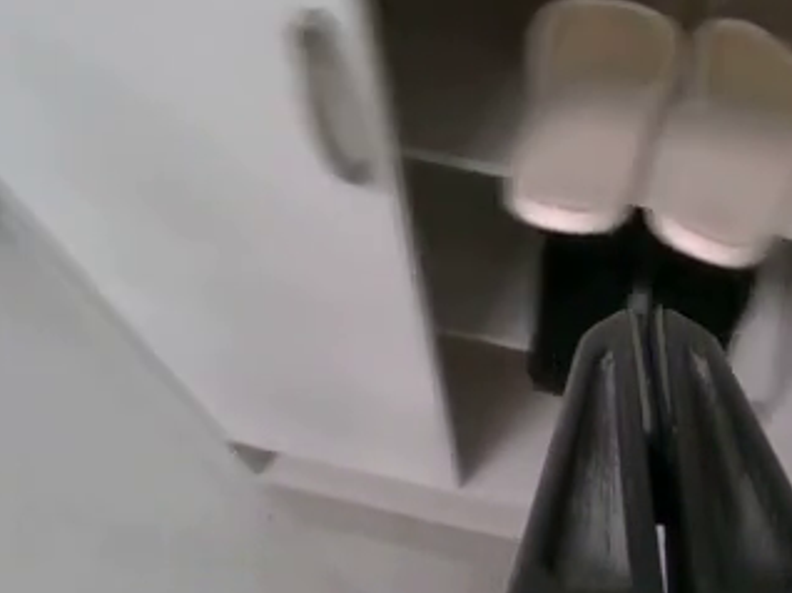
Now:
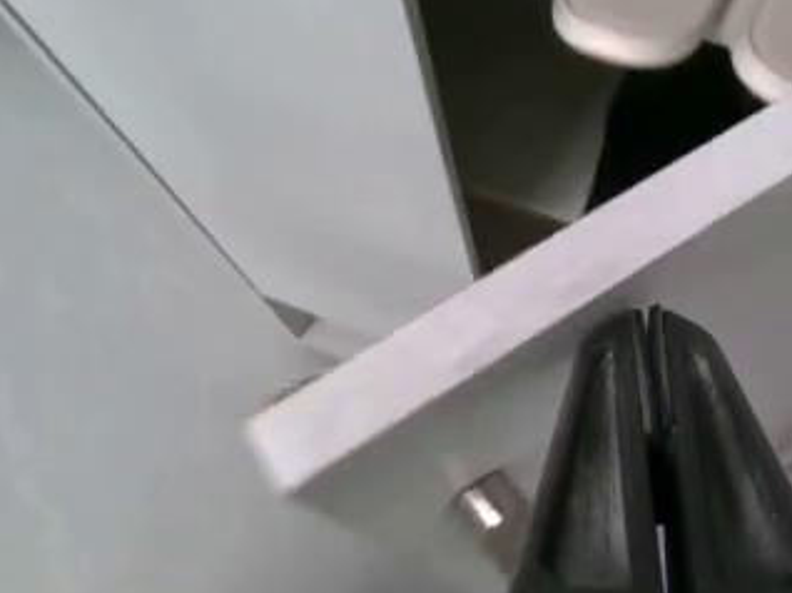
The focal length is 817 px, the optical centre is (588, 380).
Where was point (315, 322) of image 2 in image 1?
[275, 458]
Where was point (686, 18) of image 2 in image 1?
[618, 195]
